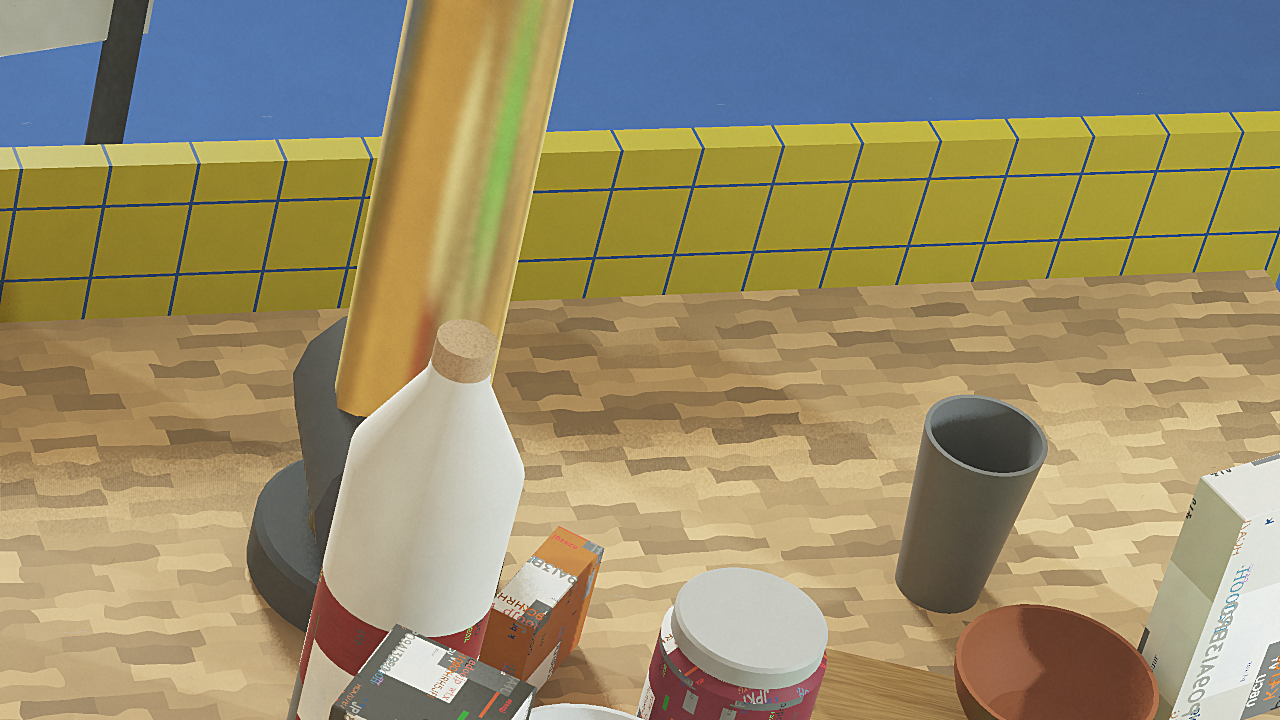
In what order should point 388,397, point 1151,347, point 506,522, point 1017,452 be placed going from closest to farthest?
point 506,522
point 388,397
point 1017,452
point 1151,347

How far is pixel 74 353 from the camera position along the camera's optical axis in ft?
9.353

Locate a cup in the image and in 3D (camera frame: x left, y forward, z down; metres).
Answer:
(965, 498), at (-0.181, 2.773, 0.077)

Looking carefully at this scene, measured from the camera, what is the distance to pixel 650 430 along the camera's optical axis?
290.8 centimetres

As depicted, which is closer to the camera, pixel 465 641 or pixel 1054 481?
pixel 465 641

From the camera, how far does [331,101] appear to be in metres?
4.725

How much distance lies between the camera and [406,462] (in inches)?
95.93

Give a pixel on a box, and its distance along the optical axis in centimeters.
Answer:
[542,609], 265.2 centimeters

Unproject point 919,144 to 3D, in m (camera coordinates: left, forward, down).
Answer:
(-0.168, 3.002, -0.129)

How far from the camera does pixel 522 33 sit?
8.160 ft

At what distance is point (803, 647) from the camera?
2616 mm

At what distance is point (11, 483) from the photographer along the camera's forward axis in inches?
108.30

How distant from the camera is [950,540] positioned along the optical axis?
2796mm

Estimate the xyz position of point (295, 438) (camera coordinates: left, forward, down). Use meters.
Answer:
(0.195, 2.833, 0.044)

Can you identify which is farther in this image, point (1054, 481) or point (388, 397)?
point (1054, 481)

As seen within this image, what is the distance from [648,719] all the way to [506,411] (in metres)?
0.305

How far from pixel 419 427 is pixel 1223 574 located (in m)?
0.508

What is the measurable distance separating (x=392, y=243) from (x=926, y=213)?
55.5 cm
